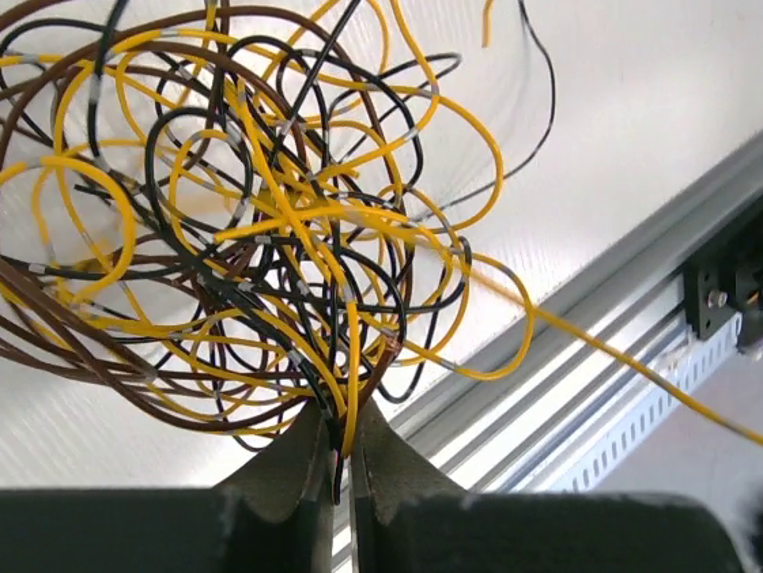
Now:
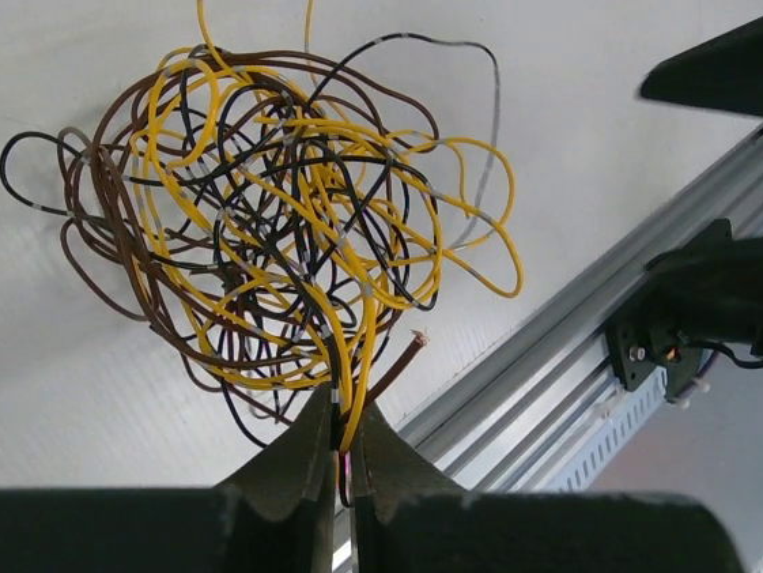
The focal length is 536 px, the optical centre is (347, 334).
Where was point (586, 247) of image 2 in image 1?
[677, 171]
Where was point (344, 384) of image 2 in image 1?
moved
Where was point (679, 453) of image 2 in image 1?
[741, 409]
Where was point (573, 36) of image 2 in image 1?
out of view
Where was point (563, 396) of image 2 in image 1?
[628, 344]
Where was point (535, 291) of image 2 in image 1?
[612, 223]
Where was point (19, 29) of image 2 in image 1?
out of view
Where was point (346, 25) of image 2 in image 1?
out of view
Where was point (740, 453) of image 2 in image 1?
out of view
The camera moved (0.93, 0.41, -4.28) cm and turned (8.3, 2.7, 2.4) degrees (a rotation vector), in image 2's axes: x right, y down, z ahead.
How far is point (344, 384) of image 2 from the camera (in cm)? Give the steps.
Same point in image 1: it moved, so can't triangulate
Estimated depth ~ 12.9 cm
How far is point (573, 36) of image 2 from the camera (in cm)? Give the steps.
Same point in image 1: out of view, so can't triangulate
Estimated depth ~ 35.3 cm
